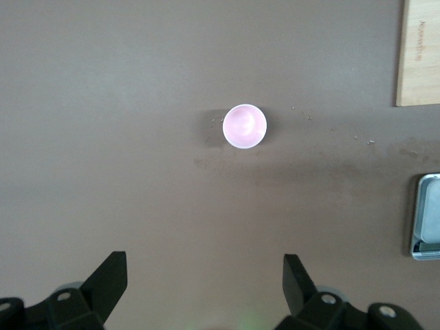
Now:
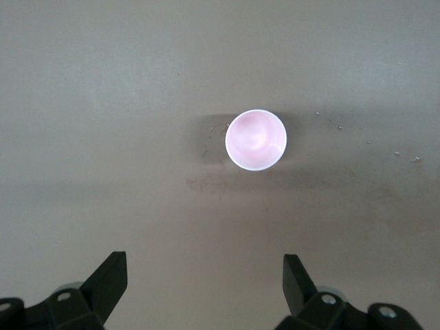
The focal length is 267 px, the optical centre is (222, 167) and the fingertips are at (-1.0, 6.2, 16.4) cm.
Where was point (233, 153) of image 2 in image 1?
[229, 137]
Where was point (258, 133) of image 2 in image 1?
[248, 122]
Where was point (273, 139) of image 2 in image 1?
[258, 126]
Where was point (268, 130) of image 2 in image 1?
[254, 120]
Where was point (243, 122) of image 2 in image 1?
[235, 114]
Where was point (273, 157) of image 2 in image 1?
[259, 139]
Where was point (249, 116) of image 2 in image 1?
[240, 109]
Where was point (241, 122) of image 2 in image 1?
[234, 114]
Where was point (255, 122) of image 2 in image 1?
[245, 114]
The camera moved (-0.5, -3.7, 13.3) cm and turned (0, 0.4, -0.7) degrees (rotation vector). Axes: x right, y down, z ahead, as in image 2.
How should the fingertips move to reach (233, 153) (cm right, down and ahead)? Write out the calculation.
Same point in image 1: (229, 137)
Lens distortion: small
Corrected for the turn = (229, 137) rotated by (0, -0.4, 0.7) degrees = (228, 137)
Shift in y = 137 - 153 = -16 px
Pixels from centre = 137 - 167 = -30 px
Depth = (focal length × move down - pixels from centre × move ahead) / shift = (267 × (-3.7) - (-30) × 13.3) / (-16) = (-987.9 - (-399)) / (-16) = -588.9 / (-16) = 36.8 cm
Right of the camera = (x - centre x) × depth / focal length = (233 - 222) × 36.8 / 267 = 1.5 cm
Down from the camera = (y - centre y) × depth / focal length = (153 - 167) × 36.8 / 267 = -1.9 cm
From the fingertips = (right, down, depth) - fingertips = (1.5, -1.9, 36.8) - (-1.0, 6.2, 16.4) = (2.5, -8.1, 20.4) cm
Between the fingers? no
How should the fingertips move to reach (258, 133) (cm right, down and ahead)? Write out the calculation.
Same point in image 1: (248, 122)
Lens distortion: small, but there's too little parallax to triangulate reliably
Depth ≈ 38.3 cm
Right of the camera ≈ 5.3 cm
Down from the camera ≈ -5.0 cm
From the fingertips = (right, down, depth) - fingertips = (5.3, -5.0, 38.3) - (-1.0, 6.2, 16.4) = (6.3, -11.2, 21.9) cm
Between the fingers? no
